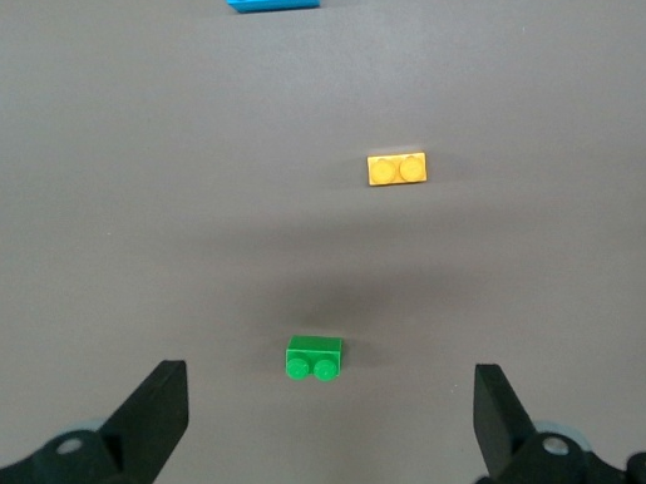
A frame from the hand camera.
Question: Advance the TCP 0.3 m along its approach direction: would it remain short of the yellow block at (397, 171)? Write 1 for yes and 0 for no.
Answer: 1

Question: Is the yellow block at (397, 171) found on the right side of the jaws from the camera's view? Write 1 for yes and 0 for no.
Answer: 1

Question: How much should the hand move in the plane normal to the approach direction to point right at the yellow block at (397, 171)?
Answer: right by 0.045 m, up by 0.050 m

